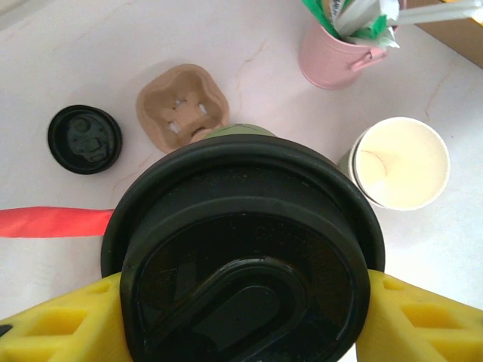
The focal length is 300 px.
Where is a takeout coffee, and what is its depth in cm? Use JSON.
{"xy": [241, 227], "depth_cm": 7.2}
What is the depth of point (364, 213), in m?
0.087
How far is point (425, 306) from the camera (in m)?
0.070
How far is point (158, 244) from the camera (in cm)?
7.2
